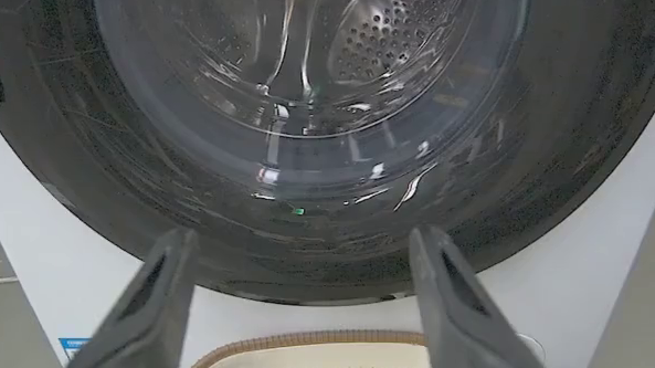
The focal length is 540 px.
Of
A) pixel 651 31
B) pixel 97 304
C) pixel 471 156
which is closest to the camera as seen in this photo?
pixel 651 31

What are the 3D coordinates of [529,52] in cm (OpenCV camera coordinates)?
(14.3, -9.2, 39.3)

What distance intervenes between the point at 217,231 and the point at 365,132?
0.508 ft

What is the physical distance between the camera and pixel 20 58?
39.3 cm

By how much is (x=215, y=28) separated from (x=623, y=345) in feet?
2.19

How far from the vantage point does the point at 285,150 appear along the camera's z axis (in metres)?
0.49

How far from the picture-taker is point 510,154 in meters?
0.41

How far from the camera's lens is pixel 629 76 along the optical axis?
370 mm

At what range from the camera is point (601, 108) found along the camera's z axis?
382 mm

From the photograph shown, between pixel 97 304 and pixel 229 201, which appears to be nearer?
pixel 229 201

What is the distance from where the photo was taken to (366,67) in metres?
0.47

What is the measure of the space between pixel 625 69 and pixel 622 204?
0.16 metres

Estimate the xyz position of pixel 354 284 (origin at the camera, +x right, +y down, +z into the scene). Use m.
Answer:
(0.023, 0.088, 0.460)

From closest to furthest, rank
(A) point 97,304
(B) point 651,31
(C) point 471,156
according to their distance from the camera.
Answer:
1. (B) point 651,31
2. (C) point 471,156
3. (A) point 97,304

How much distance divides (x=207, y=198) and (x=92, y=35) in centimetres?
15.0

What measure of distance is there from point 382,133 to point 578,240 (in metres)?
0.21

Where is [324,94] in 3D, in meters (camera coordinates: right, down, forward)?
(-0.003, -0.076, 0.480)

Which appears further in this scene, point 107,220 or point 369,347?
point 369,347

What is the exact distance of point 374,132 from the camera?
1.572 ft

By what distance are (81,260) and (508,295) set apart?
16.82 inches

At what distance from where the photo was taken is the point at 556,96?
1.264ft

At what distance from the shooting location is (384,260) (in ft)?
1.47
